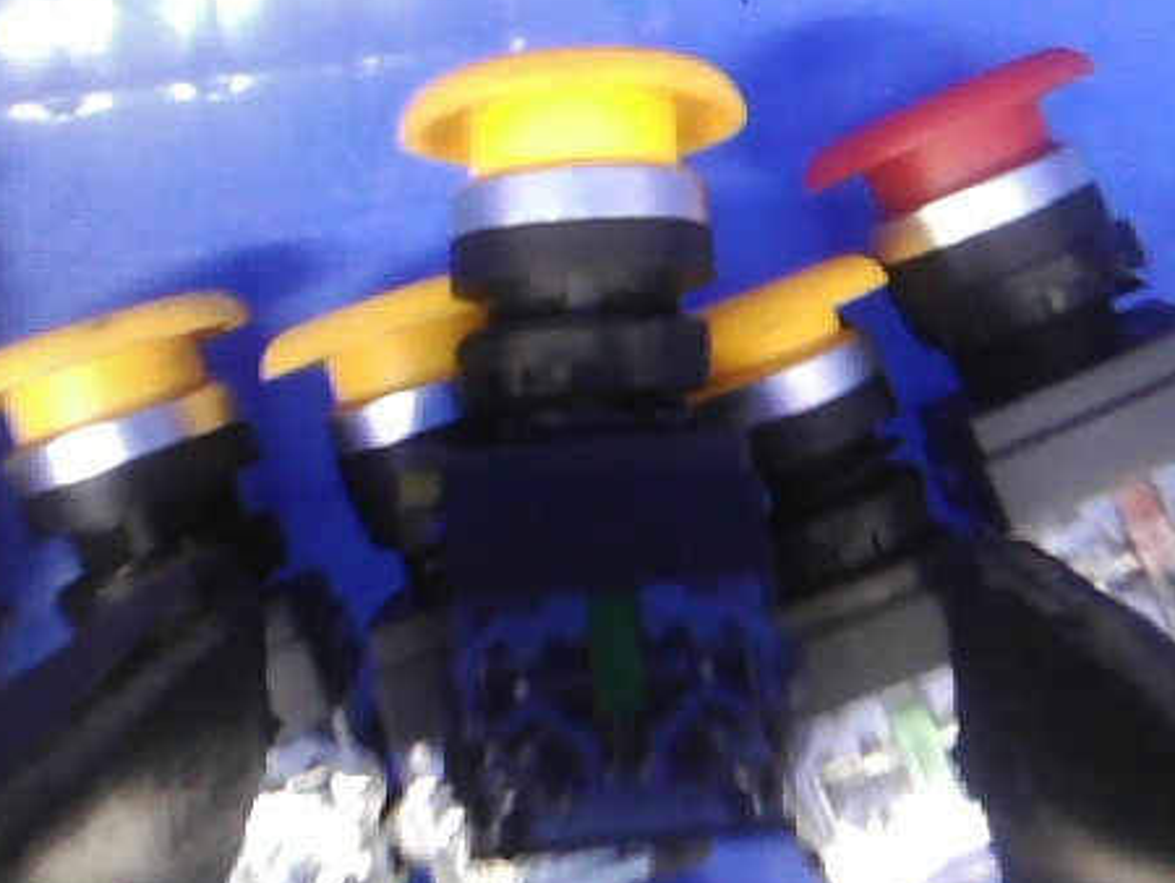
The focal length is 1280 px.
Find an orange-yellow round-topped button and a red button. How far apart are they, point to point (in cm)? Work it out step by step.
Orange-yellow round-topped button: pixel (549, 108), depth ≈ 13.4 cm
Red button: pixel (977, 129), depth ≈ 15.6 cm
Offset across the image ≈ 5.1 cm
Depth offset = 15.6 - 13.4 = 2.2 cm
Straight-line distance = sqrt(offset across the image^2 + depth offset^2) = sqrt(5.1^2 + 2.2^2) = 5.6 cm
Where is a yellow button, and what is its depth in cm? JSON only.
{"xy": [392, 343], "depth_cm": 15.5}
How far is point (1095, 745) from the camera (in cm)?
9.0
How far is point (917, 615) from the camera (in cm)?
15.5
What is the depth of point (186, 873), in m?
0.10
